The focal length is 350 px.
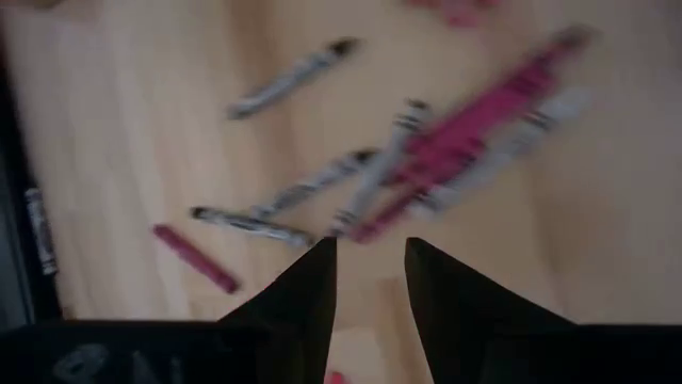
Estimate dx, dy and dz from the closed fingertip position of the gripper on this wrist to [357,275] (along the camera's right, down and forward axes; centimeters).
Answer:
(-0.2, 2.6, 8.6)

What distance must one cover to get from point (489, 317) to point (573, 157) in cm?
12.6

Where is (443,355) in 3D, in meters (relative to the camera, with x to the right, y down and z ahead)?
(0.023, 0.036, 0.078)

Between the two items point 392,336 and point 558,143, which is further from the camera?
point 392,336

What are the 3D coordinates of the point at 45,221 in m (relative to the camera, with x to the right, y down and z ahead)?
(-0.266, 0.023, 0.305)

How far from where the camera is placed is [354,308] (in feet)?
0.65

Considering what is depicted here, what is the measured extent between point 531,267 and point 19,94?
43.0 centimetres

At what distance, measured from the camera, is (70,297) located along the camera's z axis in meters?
0.30

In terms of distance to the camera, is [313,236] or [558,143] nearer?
[558,143]

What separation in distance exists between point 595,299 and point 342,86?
0.16 m

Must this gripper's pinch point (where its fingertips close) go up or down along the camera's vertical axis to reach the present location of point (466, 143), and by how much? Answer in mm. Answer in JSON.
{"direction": "up", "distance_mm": 44}

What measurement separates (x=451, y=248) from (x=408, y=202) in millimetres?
32

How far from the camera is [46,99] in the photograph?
0.974ft

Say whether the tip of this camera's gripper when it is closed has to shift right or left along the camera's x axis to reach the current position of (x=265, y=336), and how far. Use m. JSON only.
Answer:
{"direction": "left", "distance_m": 0.018}

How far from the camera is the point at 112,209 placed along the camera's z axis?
0.27 m

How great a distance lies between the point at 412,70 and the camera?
6.94 inches

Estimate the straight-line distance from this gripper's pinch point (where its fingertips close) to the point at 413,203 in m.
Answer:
0.07

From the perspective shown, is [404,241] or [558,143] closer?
[558,143]

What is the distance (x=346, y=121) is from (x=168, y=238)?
15.6 centimetres

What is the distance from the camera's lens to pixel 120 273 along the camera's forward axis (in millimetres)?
273

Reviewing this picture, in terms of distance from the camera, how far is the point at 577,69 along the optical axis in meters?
0.15

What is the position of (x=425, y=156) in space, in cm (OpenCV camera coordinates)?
(4.1, -1.9, 17.1)

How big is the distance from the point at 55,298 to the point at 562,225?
0.40 m

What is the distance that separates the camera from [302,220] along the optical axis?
20.7 cm

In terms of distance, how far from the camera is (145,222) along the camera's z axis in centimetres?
25.8

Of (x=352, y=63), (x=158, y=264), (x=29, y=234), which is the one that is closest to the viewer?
(x=352, y=63)

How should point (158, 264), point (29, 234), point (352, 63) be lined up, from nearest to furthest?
point (352, 63) → point (158, 264) → point (29, 234)
